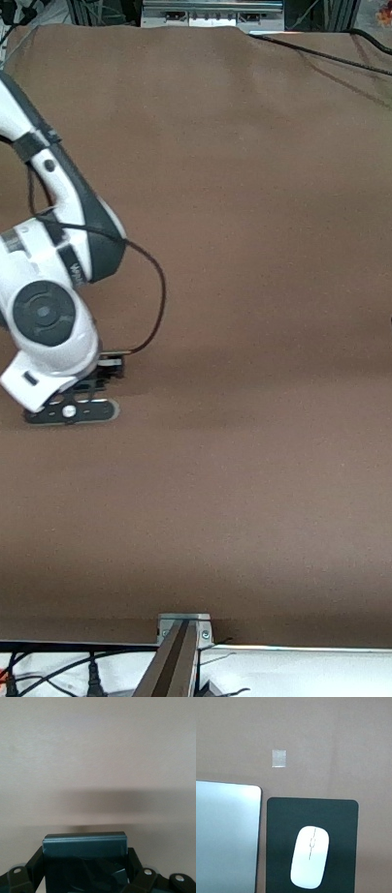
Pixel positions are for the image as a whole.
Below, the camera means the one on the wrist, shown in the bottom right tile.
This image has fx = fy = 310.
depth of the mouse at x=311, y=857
538 mm
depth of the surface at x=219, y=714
566 mm
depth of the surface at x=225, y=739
565 mm
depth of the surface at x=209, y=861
563 mm
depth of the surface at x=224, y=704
565 mm
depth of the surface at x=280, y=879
556 mm
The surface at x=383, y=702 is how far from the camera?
536 mm
